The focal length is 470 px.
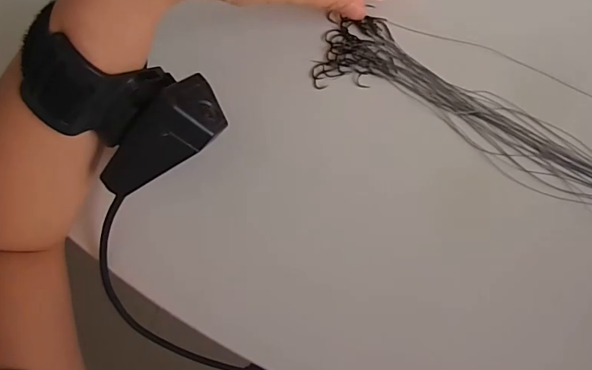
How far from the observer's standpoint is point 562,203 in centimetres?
20.6

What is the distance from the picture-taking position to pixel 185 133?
0.20 m

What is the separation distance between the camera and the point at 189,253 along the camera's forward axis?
0.25 metres

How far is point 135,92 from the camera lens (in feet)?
0.63

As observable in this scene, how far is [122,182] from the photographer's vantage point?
0.717 feet
